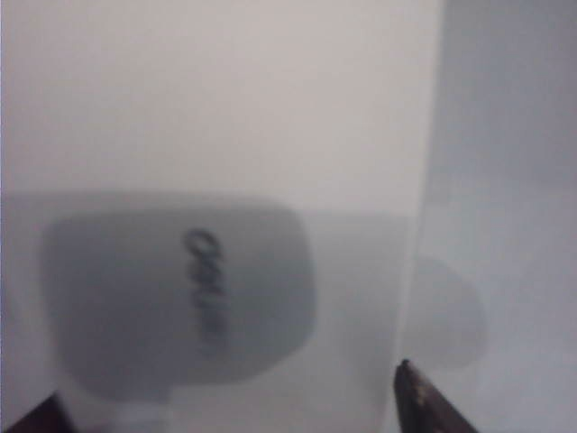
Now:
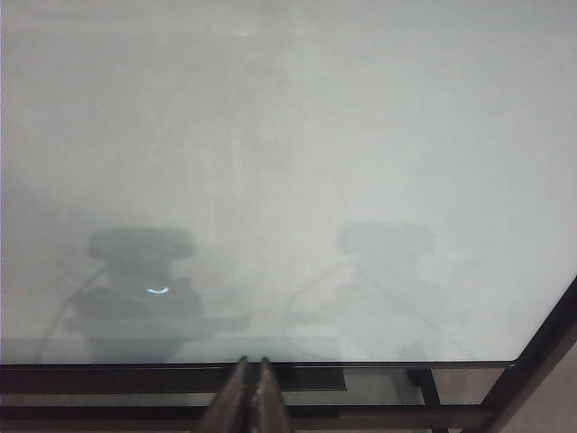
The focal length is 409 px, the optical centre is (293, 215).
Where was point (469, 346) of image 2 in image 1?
out of view
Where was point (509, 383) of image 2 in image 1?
out of view
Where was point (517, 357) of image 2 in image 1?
out of view
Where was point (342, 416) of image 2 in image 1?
out of view
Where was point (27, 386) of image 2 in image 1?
out of view
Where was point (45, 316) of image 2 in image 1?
out of view
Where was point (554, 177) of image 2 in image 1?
out of view
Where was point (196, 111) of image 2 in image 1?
out of view
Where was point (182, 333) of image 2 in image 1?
out of view
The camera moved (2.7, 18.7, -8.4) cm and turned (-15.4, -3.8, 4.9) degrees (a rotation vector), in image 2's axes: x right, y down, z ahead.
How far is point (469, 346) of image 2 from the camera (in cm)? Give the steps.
In image 1: out of view, so can't triangulate
Estimated depth ≈ 50.4 cm
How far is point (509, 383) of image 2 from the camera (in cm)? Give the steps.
In image 1: out of view, so can't triangulate
Estimated depth ≈ 58.8 cm
